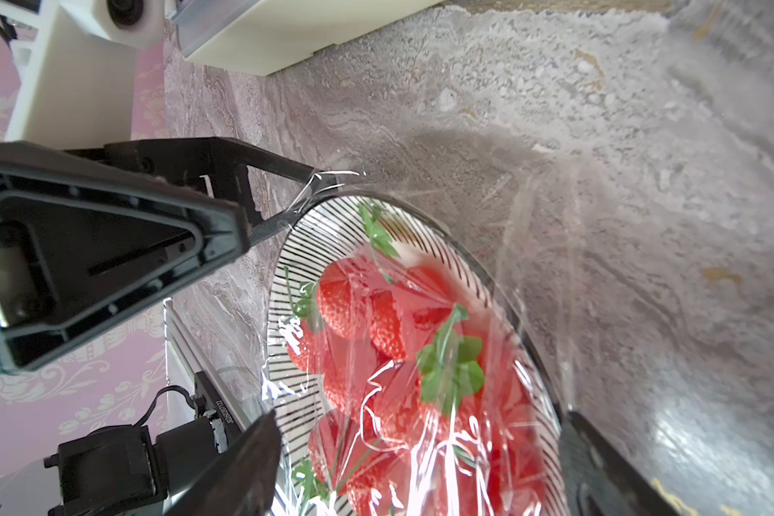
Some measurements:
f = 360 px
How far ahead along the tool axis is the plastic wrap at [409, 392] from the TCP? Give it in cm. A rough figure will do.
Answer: approx. 3 centimeters
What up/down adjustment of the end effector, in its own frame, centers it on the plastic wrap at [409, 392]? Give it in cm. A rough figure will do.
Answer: 2 centimeters down
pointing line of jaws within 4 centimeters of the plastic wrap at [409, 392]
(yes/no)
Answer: yes
